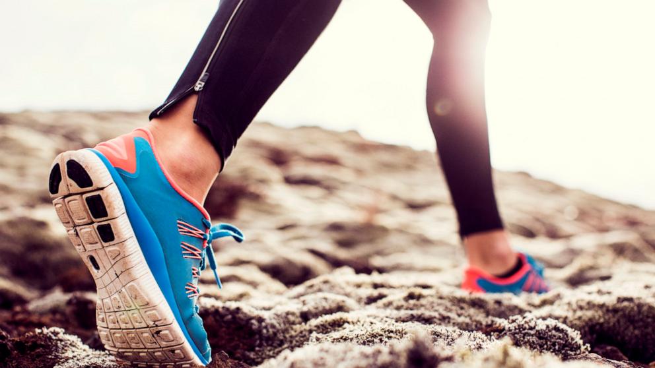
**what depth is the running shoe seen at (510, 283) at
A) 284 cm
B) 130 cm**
B)

